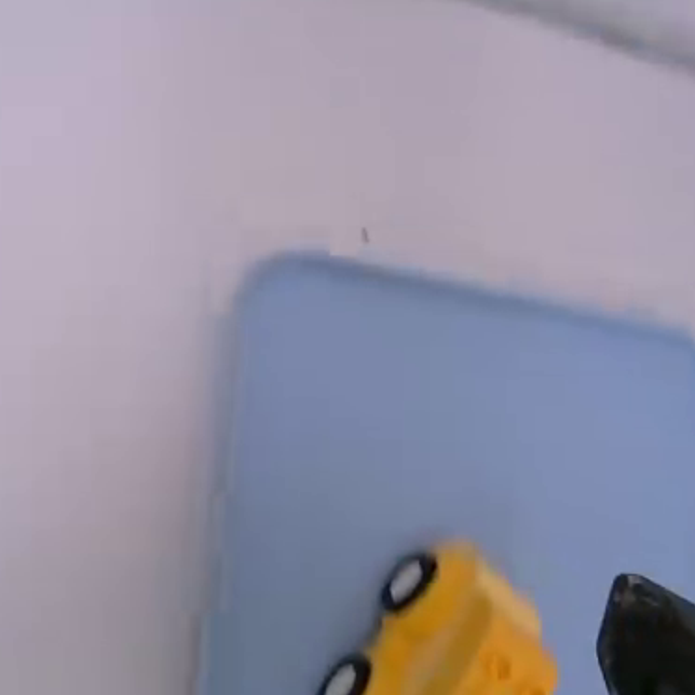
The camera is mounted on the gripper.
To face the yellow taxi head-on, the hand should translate 7.1 cm right and 14.5 cm down.
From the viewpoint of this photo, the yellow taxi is 26.8 cm away.
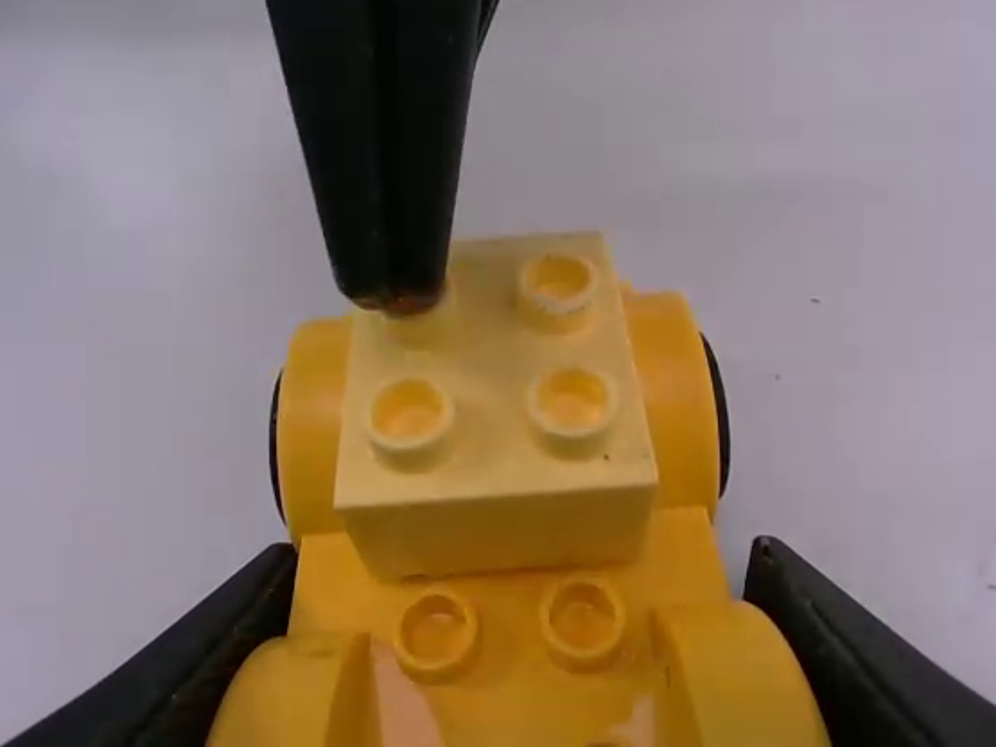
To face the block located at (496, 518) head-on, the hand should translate 0.3 cm left and 2.2 cm up.
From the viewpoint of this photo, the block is 7.5 cm away.
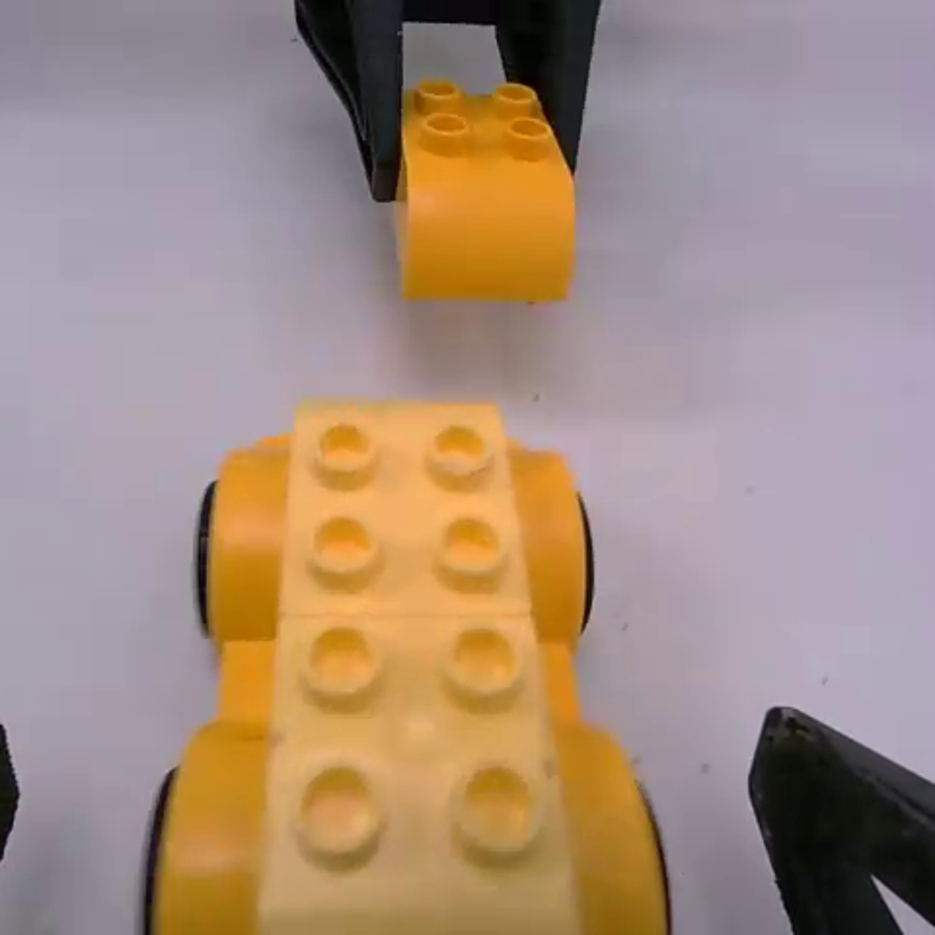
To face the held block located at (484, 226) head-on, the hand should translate 1.9 cm right and 5.2 cm up.
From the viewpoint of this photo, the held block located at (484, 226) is 14.2 cm away.
